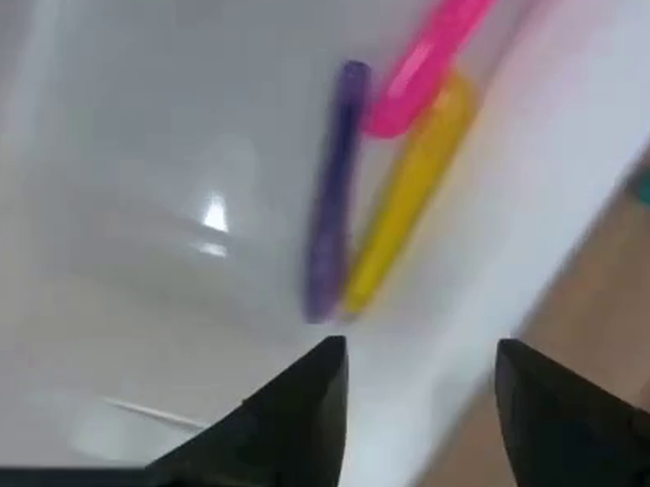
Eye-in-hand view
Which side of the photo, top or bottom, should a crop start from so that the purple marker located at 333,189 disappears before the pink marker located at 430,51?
bottom

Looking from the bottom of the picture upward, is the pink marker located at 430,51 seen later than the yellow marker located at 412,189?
yes

